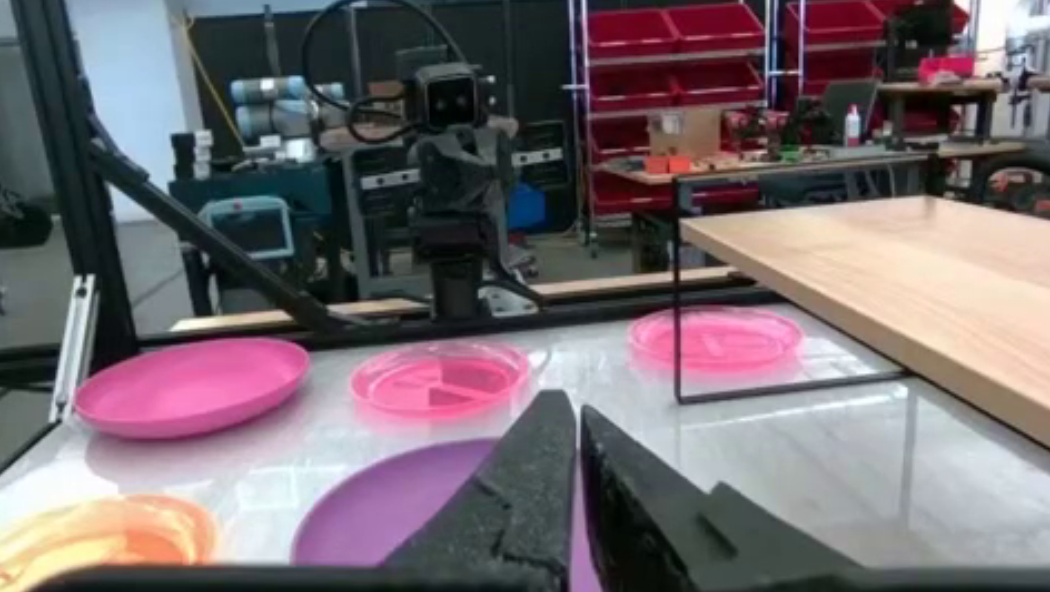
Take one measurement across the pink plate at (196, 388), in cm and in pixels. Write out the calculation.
True size ≈ 17.9 cm
Edge pixels: (76, 408), (306, 370)
Size in pixels = sqrt((306 - 76)^2 + (408 - 370)^2) = 233 px
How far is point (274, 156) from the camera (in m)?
2.609
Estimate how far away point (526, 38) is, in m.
3.894
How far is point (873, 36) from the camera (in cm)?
406.2
